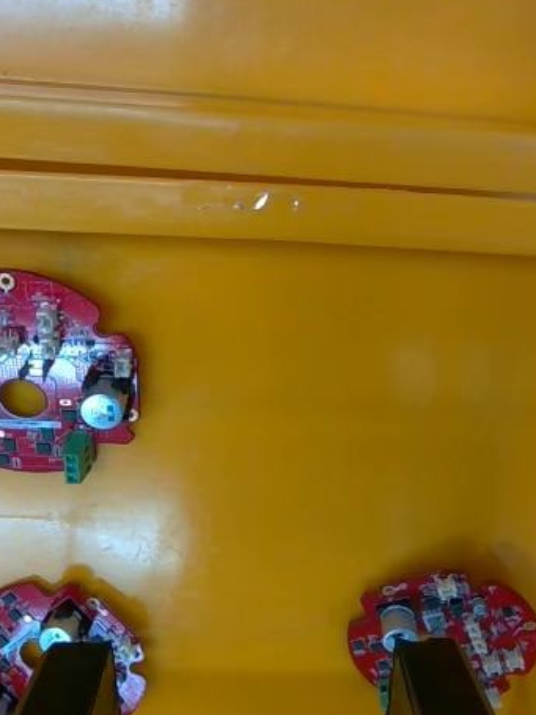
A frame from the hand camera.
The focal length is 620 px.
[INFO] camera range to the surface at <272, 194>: 0.162 metres
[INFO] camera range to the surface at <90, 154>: 0.156 metres
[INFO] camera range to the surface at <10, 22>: 0.201 metres
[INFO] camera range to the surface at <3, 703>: 0.288 metres
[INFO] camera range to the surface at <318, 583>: 0.289 metres
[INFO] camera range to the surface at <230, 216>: 0.164 metres
